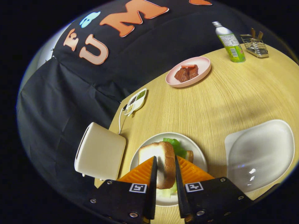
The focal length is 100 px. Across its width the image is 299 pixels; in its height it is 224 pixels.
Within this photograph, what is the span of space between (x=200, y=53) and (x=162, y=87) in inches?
13.20

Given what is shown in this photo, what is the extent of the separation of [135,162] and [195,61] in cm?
49.8

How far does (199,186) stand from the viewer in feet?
0.172

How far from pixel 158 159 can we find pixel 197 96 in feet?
0.748

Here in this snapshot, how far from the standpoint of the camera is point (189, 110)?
0.855 ft

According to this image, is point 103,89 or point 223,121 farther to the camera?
point 103,89

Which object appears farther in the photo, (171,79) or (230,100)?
(171,79)

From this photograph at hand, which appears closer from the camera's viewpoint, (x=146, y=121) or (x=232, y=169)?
(x=232, y=169)

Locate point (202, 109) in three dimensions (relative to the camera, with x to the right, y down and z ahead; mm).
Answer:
(132, -8, 230)

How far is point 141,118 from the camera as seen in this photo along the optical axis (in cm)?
42.8

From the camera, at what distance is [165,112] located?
1.111 ft

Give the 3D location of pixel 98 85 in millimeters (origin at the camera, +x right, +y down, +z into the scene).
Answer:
(-558, -326, 968)

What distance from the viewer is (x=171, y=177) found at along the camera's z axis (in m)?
0.104

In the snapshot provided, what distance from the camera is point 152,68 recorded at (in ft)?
2.155

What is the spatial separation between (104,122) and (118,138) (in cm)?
78.3

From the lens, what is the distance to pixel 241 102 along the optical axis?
154mm

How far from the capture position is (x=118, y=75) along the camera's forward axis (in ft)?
2.633
